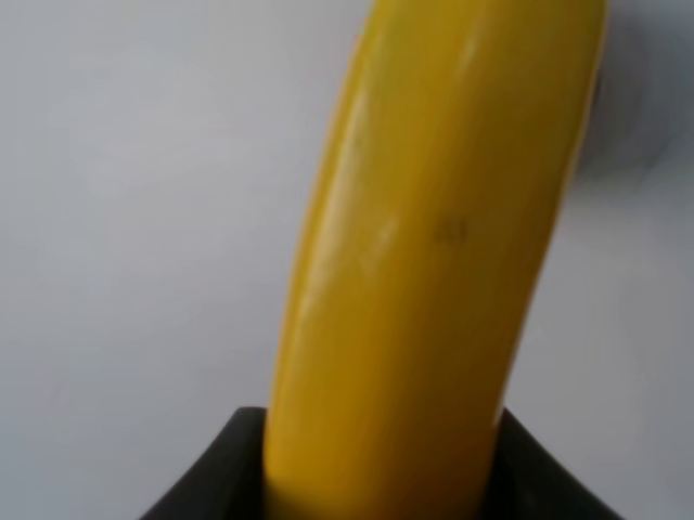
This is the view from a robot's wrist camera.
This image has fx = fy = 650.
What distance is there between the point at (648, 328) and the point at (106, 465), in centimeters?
Roughly 29.5 cm in a straight line.

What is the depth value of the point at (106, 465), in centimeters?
Roughly 37.7 cm from the viewpoint.

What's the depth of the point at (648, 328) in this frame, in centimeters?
I'd say 25.8 cm.

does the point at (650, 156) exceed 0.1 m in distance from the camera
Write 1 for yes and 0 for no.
1

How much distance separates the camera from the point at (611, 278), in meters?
The camera is 0.262 m from the point at (611, 278).

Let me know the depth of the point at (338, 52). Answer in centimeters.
Roughly 28.8 cm from the viewpoint.

